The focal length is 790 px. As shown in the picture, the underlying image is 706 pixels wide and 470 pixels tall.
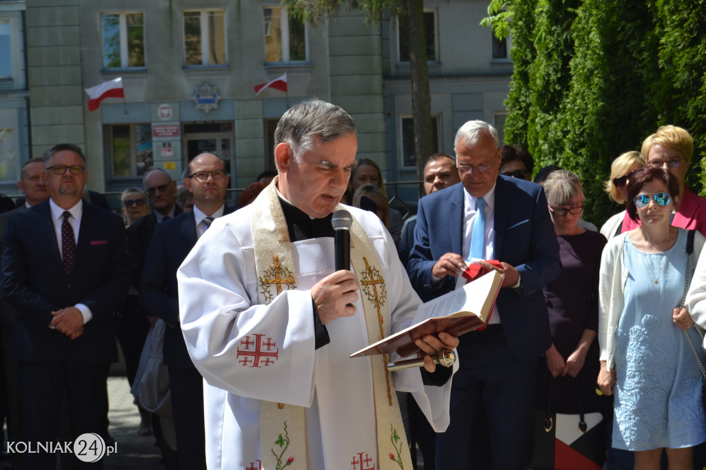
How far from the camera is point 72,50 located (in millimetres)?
22250

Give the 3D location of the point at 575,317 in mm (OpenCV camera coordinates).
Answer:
(1427, 529, 5055)

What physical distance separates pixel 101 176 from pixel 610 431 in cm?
1989

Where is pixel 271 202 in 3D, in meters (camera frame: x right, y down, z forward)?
(-0.31, -0.12, 2.94)

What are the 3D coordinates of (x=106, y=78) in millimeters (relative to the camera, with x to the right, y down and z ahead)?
(-7035, -4477, 22484)

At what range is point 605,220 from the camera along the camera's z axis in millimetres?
6945

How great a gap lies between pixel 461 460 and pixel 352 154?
8.48ft

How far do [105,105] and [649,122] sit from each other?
1922 centimetres

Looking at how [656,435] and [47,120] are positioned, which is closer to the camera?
[656,435]

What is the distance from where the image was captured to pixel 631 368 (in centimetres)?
465

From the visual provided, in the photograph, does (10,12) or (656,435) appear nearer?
(656,435)

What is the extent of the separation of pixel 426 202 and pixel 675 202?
1.48 m

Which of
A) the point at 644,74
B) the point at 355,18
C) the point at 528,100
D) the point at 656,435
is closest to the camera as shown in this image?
the point at 656,435

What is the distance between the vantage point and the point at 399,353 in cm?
277

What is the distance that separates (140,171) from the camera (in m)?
23.4

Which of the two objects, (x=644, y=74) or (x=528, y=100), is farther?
(x=528, y=100)

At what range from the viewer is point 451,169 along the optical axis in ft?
19.0

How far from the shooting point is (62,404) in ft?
17.8

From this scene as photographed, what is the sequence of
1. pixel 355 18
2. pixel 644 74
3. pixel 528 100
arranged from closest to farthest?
pixel 644 74 → pixel 528 100 → pixel 355 18

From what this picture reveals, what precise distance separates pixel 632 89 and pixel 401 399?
3242 millimetres

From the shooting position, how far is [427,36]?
24.0 metres

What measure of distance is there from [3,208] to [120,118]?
51.1 feet

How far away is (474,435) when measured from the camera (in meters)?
4.92
